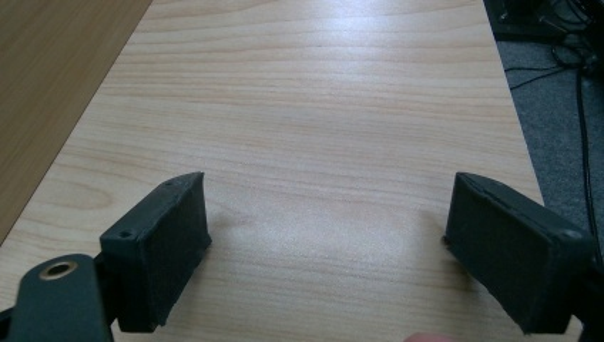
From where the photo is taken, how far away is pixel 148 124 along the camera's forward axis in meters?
0.126

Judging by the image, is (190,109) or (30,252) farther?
(190,109)

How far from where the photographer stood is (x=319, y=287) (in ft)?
0.309

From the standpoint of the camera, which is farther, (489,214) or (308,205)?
(308,205)

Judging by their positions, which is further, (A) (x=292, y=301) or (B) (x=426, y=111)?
(B) (x=426, y=111)

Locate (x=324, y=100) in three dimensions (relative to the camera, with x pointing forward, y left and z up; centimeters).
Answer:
(13.2, -1.0, 3.0)

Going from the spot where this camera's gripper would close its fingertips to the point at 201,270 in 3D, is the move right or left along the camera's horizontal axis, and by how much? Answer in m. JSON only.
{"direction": "left", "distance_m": 0.040}

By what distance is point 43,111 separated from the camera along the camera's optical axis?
112mm

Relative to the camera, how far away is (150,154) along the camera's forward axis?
0.119m

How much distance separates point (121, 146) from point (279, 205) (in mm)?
68

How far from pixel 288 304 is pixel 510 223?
0.062 metres

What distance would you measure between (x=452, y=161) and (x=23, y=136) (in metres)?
0.153

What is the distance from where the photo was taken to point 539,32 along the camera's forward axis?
1159 mm

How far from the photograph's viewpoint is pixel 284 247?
10.1cm

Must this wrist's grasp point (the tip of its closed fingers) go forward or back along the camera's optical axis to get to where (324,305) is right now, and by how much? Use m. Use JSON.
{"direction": "back", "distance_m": 0.021}

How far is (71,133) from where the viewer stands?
124mm

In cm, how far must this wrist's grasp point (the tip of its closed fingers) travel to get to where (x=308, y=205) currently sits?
1.0

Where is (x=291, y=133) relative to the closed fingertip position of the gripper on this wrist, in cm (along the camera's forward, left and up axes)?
(1.1, 1.3, 2.1)

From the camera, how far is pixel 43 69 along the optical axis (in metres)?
0.111

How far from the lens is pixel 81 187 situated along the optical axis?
4.41 inches

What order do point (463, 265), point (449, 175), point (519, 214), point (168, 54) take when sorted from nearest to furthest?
point (519, 214), point (463, 265), point (449, 175), point (168, 54)

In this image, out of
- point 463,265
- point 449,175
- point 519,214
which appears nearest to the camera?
point 519,214

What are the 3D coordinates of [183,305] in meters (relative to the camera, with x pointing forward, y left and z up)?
(0.092, 0.035, -0.040)

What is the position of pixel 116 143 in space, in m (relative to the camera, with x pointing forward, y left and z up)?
(0.122, 0.073, 0.011)

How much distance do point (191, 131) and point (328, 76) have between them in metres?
0.064

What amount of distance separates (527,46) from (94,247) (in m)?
1.483
